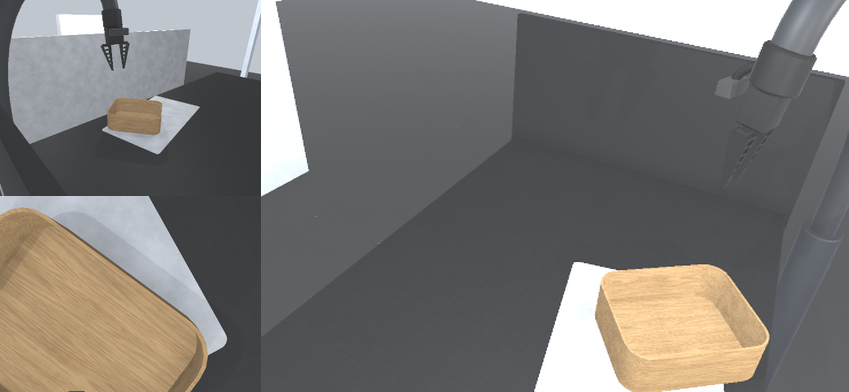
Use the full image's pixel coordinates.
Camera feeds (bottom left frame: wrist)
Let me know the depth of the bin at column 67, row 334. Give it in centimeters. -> 41.6
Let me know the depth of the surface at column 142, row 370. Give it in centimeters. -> 40.7
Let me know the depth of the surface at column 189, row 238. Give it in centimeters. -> 40.4
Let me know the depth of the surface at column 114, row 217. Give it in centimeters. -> 41.2
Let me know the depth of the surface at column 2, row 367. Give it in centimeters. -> 42.5
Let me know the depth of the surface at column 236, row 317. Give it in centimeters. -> 40.0
